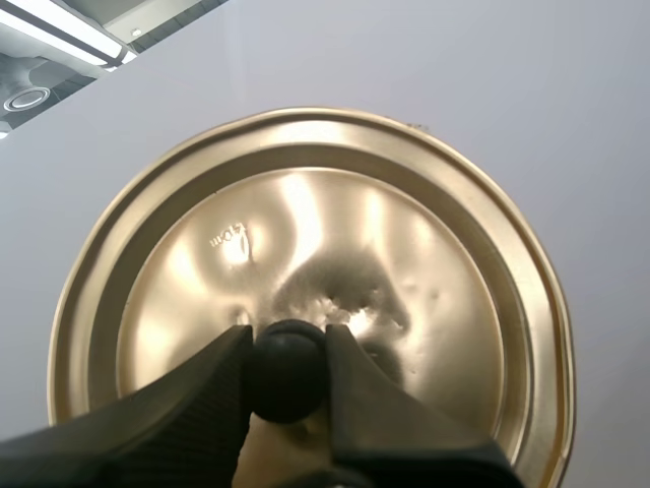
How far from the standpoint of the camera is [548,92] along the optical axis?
0.328 meters

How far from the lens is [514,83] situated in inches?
12.97

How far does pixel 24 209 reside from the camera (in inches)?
13.10

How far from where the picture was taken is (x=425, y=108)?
323 mm

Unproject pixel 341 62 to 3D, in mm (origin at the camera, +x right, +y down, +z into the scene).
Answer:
(10, -148, 332)

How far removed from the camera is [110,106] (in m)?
0.336

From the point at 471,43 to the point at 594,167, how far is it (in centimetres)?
14.3

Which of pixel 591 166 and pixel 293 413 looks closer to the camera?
pixel 293 413

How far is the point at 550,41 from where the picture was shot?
1.088 ft

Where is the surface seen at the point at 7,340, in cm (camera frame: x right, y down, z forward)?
(-26.9, 8.5, 32.8)

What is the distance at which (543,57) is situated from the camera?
331 mm

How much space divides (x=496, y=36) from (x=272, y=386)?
34.3cm

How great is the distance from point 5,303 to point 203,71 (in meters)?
0.258

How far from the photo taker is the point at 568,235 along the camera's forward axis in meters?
0.309

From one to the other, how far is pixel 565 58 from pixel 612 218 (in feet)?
0.458

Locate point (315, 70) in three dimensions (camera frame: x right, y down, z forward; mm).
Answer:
(-12, -140, 330)

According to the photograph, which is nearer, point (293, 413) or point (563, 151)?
point (293, 413)

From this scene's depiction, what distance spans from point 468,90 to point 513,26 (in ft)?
0.224

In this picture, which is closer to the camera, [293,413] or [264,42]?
[293,413]

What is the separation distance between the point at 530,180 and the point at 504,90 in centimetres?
7.9

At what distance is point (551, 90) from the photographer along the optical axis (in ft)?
1.076
